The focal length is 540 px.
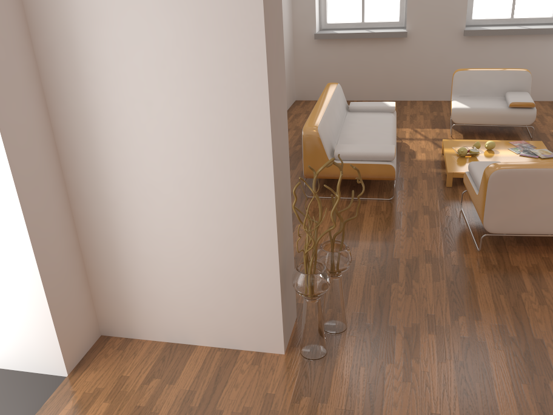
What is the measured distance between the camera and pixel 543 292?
132 inches

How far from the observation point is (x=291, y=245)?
303 cm

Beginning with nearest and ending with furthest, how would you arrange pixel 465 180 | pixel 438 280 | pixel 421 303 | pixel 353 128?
pixel 421 303 → pixel 438 280 → pixel 465 180 → pixel 353 128

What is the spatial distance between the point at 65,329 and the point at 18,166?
3.05 ft

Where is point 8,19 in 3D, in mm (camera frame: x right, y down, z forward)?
(-1169, -822, 2378)

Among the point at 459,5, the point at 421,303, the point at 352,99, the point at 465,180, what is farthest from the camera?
the point at 352,99

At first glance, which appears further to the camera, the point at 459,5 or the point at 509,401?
the point at 459,5

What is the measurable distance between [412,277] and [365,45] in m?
5.17

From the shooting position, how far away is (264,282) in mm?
2792

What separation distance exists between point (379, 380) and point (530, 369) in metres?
0.78

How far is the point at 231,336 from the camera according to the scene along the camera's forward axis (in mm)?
2993

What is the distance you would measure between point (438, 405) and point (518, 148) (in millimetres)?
3630

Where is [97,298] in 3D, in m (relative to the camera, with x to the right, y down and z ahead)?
(-1.03, 0.52, 3.10)

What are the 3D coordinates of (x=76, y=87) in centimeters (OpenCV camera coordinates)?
(-95, -57, 257)

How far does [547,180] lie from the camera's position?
353 cm

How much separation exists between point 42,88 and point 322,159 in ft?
8.62

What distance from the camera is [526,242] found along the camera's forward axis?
156 inches

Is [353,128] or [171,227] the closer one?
[171,227]

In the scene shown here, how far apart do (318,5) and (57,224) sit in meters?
6.40

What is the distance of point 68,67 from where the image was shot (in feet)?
8.33

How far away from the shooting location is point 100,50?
8.09 ft

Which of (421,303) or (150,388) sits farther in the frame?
(421,303)

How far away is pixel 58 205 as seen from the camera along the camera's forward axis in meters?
2.77
